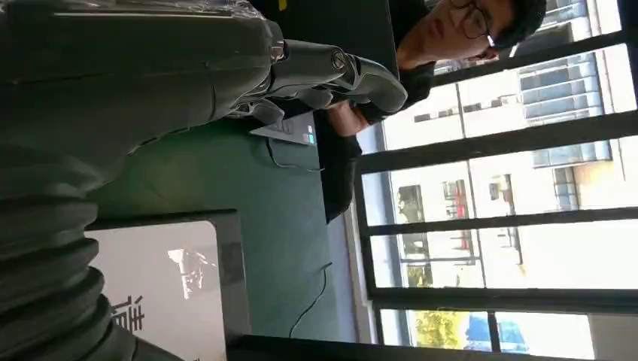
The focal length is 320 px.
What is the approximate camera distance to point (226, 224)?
15.30 inches

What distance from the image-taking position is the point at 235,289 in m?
0.394

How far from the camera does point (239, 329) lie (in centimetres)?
39.3
